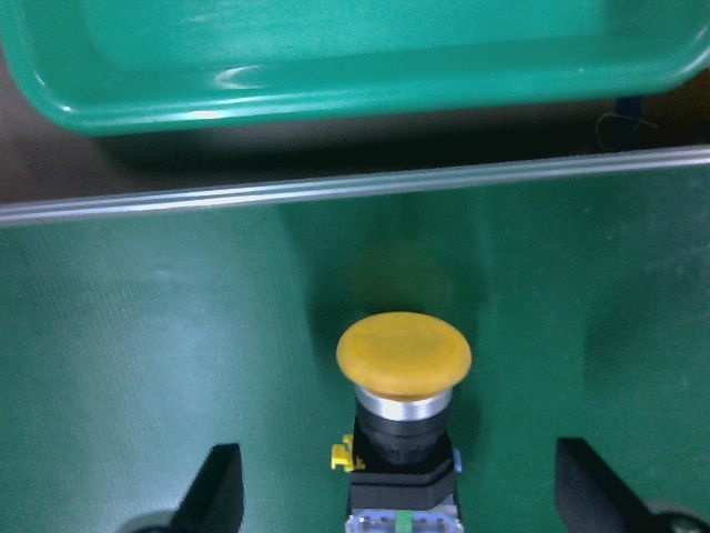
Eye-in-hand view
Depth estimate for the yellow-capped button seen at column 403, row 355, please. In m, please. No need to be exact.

0.15 metres.

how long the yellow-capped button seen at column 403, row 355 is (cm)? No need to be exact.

4 centimetres.

